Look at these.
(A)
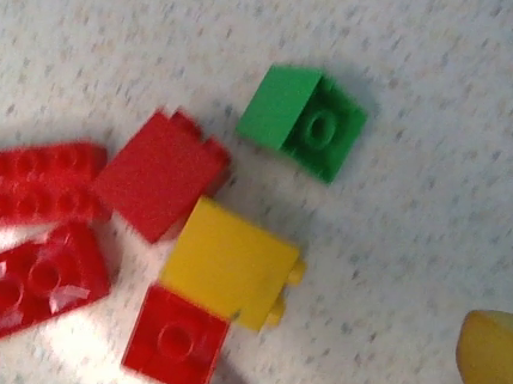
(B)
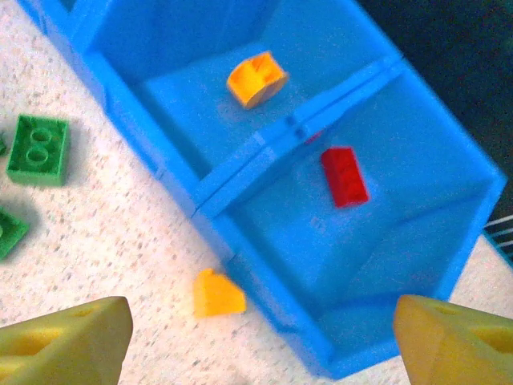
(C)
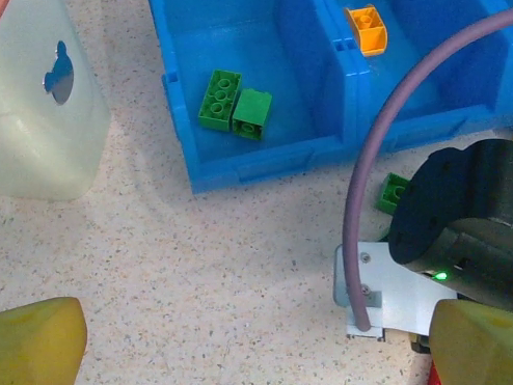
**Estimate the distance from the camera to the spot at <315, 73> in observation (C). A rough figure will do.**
The distance between the lens and the spot at <315, 73> in observation (C) is 39 cm.

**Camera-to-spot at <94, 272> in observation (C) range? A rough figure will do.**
The distance from the camera to the spot at <94, 272> in observation (C) is 37 cm.

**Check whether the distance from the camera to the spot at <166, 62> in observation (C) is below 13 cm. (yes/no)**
no

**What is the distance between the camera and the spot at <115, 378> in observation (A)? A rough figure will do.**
The camera depth at the spot at <115, 378> in observation (A) is 19 cm.

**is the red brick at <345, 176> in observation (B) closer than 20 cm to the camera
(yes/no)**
no

